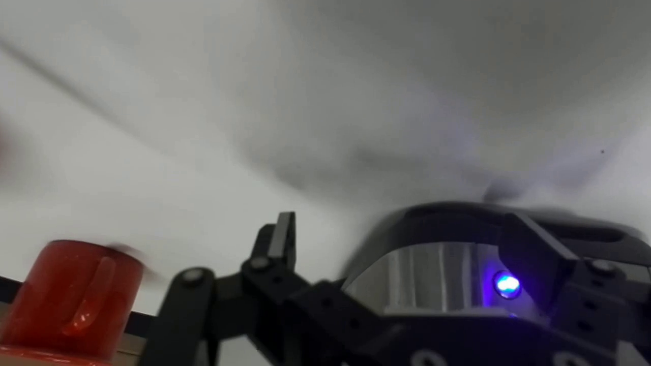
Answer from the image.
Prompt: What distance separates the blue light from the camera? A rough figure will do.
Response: Approximately 15 centimeters.

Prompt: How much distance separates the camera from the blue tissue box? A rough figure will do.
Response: I don't see a blue tissue box.

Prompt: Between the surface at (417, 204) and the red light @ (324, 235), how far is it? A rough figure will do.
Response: I can't spot any red light.

